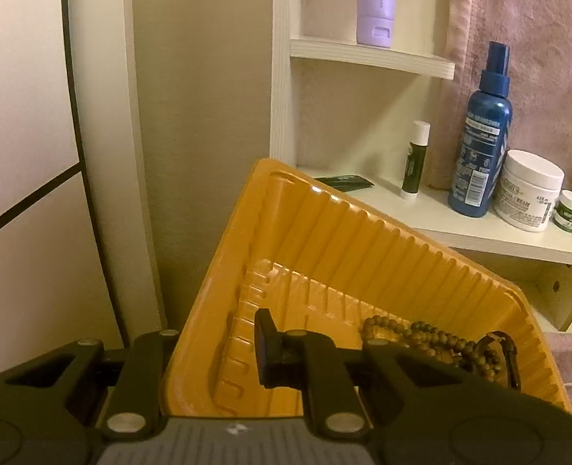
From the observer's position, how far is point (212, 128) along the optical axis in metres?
0.386

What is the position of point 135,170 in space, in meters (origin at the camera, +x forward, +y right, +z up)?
(0.367, -0.159, 0.067)

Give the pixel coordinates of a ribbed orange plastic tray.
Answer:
[346, 229]

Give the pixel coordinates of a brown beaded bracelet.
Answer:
(441, 339)

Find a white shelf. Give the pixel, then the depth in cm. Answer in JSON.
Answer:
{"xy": [521, 234], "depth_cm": 29.8}

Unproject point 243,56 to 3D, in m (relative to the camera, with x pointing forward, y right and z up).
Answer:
(0.342, -0.039, 0.178)

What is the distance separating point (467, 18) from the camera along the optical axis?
0.268 metres

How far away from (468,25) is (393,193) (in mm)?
180

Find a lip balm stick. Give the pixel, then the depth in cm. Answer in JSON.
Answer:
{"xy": [413, 159], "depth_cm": 31.8}

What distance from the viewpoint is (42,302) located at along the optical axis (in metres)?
0.328

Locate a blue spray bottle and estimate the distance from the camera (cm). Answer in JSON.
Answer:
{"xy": [481, 134], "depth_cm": 28.5}

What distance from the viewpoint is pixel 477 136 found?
289mm

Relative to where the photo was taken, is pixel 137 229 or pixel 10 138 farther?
pixel 137 229

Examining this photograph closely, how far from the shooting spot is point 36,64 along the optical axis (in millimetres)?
260

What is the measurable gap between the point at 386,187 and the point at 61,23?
36.4 centimetres

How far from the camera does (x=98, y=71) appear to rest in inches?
12.37

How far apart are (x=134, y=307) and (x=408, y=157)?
39.9 centimetres

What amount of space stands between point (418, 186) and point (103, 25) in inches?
14.06

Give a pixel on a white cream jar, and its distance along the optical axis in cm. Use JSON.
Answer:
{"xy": [531, 189], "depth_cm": 28.6}

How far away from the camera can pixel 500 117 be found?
272mm

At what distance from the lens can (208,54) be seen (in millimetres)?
344

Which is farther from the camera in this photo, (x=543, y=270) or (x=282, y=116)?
(x=543, y=270)

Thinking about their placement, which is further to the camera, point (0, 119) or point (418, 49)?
point (418, 49)
